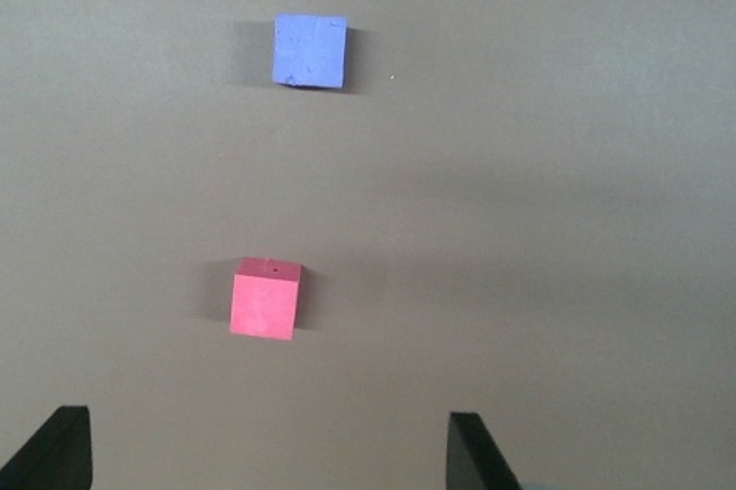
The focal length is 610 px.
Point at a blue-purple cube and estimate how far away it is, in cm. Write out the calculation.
Location: (308, 39)
Opposite edges: (275, 48), (344, 53)
Apparent size = sqrt((344 - 275)**2 + (53 - 48)**2) = 69 px
Actual size ~ 5.9 cm
Distance = focal length * actual size / apparent size = 610 * 5.9 / 69 = 52.2 cm
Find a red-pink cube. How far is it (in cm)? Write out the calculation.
Location: (266, 284)
Opposite edges: (259, 336), (270, 259)
Apparent size = sqrt((270 - 259)**2 + (336 - 259)**2) = 78 px
Actual size ~ 7.8 cm
Distance = focal length * actual size / apparent size = 610 * 7.8 / 78 = 61.0 cm
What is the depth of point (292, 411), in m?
0.656
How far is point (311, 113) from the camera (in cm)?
59.2
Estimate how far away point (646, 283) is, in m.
0.616
